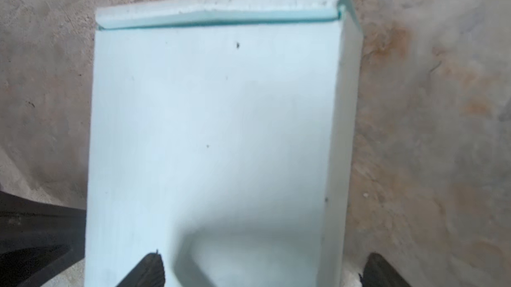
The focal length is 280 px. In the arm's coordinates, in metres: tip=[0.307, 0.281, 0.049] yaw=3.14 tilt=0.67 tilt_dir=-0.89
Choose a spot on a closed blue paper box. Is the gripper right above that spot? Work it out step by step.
Closed blue paper box: at (214, 143)
Where the gripper would land: (253, 270)
Error right in the picture ≈ -0.009 m
Error up in the picture ≈ 0.040 m
Picture right, in the arm's axes = (cos(yaw), sin(yaw)) = (cos(3.14), sin(3.14)) = (-1.000, 0.002)
Picture up, in the arm's axes = (-sin(yaw), cos(yaw)) = (-0.002, -1.000)
Move = error right * picture right + error up * picture up = -0.009 * (-1.000, 0.002) + 0.040 * (-0.002, -1.000) = (0.009, -0.040) m
New position = tip + move = (0.307, 0.281) + (0.009, -0.040) = (0.316, 0.241) m
Length of the move = sqrt(0.009^2 + (-0.040)^2) = 0.041 m
Lined up (within 0.02 m)? 0.041 >= 0.02, so no
